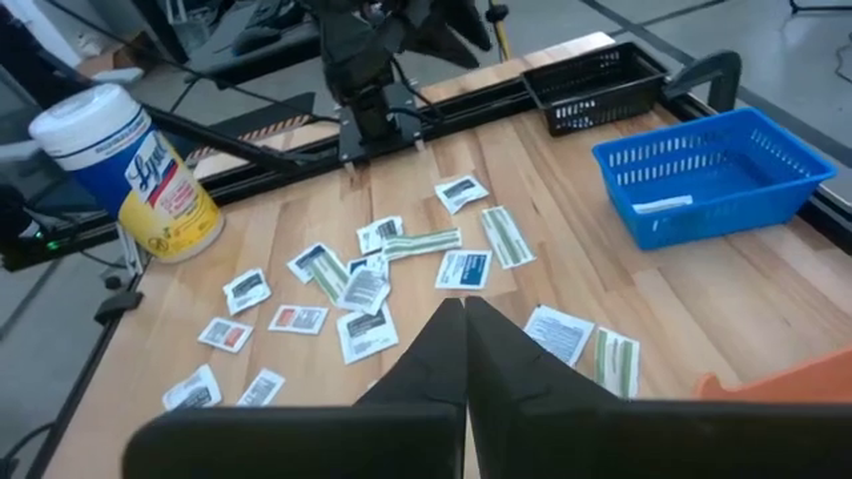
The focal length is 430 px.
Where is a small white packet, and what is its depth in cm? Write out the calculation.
Position in the image: (196, 393)
Edge pixels: (164, 407), (214, 382)
Size in pixels = √((214 - 164)² + (407 - 382)²) = 56 px
Actual size ≈ 5.2 cm
Distance from the camera = focal length · actual size / size in pixels = 430 · 5.2 / 56 = 39.9 cm
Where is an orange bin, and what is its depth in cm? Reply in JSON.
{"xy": [818, 381], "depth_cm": 25.0}
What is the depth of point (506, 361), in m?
0.071
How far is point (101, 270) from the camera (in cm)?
220.9
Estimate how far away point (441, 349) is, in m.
0.075
